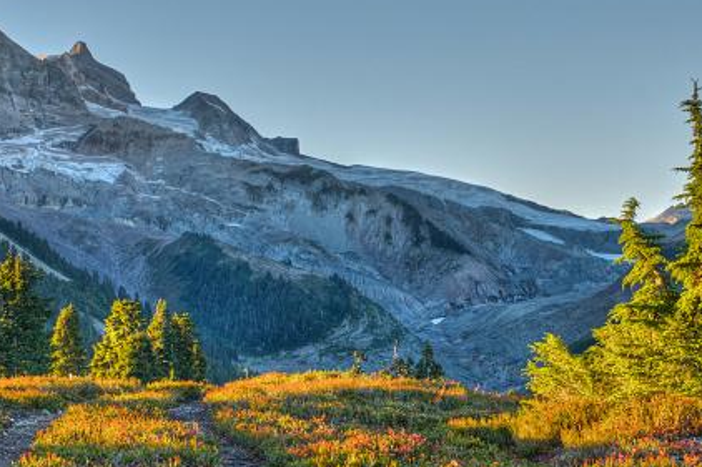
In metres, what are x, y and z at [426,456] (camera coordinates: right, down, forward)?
(1.37, 3.99, 12.75)

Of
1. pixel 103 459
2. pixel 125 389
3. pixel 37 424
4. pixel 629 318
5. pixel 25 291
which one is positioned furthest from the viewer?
pixel 25 291

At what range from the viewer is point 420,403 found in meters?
21.6

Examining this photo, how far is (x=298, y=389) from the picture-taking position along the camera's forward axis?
76.2 feet

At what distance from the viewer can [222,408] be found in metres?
20.3

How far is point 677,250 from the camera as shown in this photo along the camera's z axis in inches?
811

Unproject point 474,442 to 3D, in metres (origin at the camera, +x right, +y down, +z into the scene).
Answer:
(2.59, 4.34, 14.69)

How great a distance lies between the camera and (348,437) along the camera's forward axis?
14.2 meters

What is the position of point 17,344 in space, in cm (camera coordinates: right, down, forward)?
(-2238, 745, 4920)

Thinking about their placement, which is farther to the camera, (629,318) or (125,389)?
(125,389)

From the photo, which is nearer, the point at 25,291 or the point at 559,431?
the point at 559,431

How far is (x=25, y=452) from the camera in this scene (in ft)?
44.7

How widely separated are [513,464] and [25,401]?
1474 cm

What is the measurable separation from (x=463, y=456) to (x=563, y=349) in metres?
16.7

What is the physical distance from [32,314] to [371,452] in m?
44.7

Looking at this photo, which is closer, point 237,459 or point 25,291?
point 237,459

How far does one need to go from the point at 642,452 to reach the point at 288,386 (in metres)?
15.0

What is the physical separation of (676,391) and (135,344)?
46.6 metres

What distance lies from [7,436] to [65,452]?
13.9 feet

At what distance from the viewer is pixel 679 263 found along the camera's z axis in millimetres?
20730

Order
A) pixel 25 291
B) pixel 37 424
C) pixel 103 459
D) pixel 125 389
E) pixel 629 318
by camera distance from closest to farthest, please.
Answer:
pixel 103 459 → pixel 37 424 → pixel 629 318 → pixel 125 389 → pixel 25 291

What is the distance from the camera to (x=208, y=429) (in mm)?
17456

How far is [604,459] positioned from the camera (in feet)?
38.2
